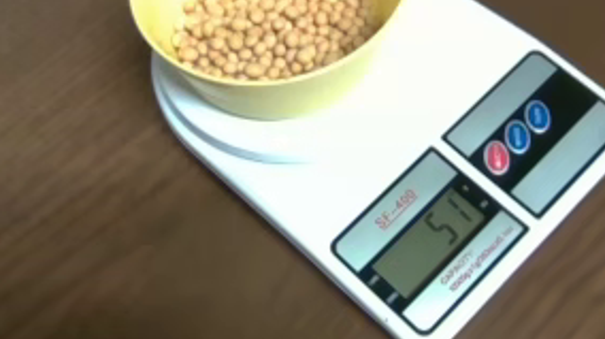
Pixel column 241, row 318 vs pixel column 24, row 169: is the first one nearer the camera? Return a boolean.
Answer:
true
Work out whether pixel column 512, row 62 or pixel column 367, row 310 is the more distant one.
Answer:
pixel column 512, row 62
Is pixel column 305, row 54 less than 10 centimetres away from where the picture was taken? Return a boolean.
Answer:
false
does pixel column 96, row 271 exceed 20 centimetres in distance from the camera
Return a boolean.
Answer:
true
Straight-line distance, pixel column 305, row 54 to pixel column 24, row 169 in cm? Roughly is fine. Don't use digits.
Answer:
sixteen centimetres
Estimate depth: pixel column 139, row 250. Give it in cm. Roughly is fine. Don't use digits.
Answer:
thirty-two centimetres
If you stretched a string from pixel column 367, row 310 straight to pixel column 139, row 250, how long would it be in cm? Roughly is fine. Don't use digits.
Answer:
eleven centimetres
